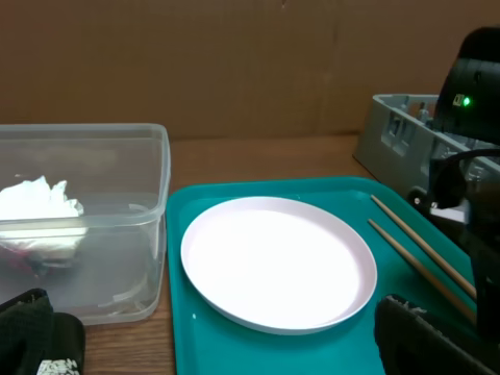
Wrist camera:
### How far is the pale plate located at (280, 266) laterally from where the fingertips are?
right 6.4 cm

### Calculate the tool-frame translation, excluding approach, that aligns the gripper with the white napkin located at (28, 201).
left 18.2 cm, down 8.3 cm

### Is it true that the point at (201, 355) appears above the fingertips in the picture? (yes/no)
no

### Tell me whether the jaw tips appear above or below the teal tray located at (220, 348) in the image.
above

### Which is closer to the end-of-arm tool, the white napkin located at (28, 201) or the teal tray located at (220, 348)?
the teal tray

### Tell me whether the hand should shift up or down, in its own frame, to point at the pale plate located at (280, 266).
down

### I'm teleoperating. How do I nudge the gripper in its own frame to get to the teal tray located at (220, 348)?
right 0.4 cm, down 15.5 cm, forward 11.0 cm

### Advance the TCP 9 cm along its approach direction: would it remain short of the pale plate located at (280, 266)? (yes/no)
yes

